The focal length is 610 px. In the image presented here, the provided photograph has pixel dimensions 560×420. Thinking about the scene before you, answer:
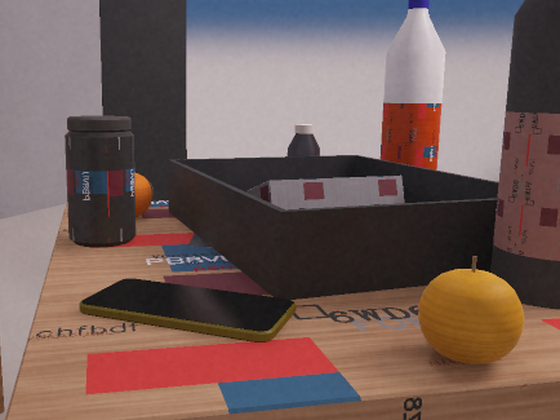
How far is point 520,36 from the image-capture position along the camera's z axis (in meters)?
0.508

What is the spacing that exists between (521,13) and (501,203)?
0.506ft

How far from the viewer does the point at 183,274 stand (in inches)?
22.54

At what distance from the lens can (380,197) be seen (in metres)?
0.789

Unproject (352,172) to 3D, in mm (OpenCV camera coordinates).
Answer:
(112, -58, 967)

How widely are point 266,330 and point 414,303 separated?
152 millimetres

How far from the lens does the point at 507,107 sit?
0.530 meters

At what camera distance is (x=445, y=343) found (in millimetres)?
386

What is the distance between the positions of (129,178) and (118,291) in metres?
0.204

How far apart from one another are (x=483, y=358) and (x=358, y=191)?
410mm

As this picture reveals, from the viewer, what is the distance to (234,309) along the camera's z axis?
46.1cm

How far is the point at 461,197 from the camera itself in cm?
74.3

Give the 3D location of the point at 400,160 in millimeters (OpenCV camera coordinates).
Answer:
(184, -75, 960)

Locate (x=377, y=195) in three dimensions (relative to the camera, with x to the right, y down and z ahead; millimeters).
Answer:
(122, -18, 788)

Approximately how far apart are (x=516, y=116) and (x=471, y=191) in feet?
0.722

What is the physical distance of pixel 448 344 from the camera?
38.5 centimetres

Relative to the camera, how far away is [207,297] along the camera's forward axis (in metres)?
0.485

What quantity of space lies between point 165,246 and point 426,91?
0.484 meters
